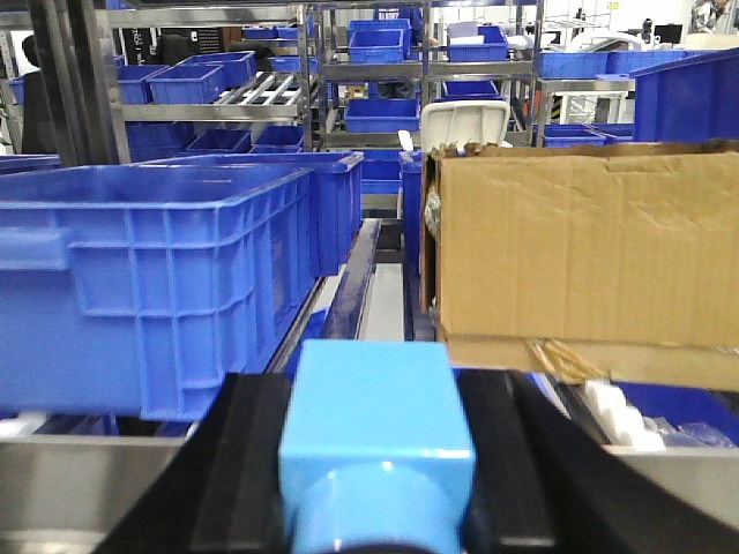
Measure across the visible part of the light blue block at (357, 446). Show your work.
Actual size ≈ 3.0 cm
Edges: (280, 446), (473, 446)
Size in the image = 473 − 280 = 193 px
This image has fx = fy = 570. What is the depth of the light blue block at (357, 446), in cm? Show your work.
Depth = focal length × actual size ÷ size in the image = 570 × 3.0 ÷ 193 = 8.9 cm
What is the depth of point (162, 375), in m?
0.418
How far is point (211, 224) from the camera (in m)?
0.391
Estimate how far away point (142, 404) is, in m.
0.419
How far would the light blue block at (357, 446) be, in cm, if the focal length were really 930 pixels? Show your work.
Depth = focal length × actual size ÷ size in the image = 930 × 3.0 ÷ 193 = 14.5 cm
